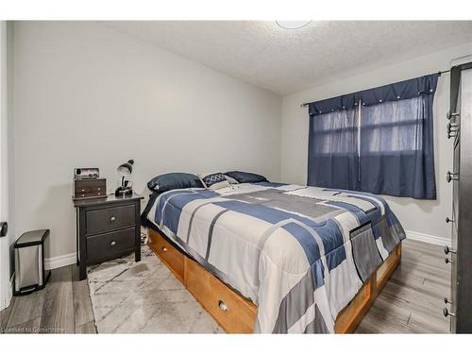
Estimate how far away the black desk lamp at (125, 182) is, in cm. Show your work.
Edge pixels: (128, 159), (126, 196)
Physical span ≈ 38.7 cm
Span in pixels = sqrt((128 - 126)^2 + (196 - 159)^2) = 37 px
Focal length ≈ 200 px
Distance from the camera = focal length * physical span / span in pixels = 200 * 38.7 / 37 = 209.2 cm
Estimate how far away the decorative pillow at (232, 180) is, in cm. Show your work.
Edge pixels: (225, 175), (237, 184)
Physical span ≈ 22.2 cm
Span in pixels = sqrt((237 - 225)^2 + (184 - 175)^2) = 15 px
Distance from the camera = focal length * physical span / span in pixels = 200 * 22.2 / 15 = 296.0 cm
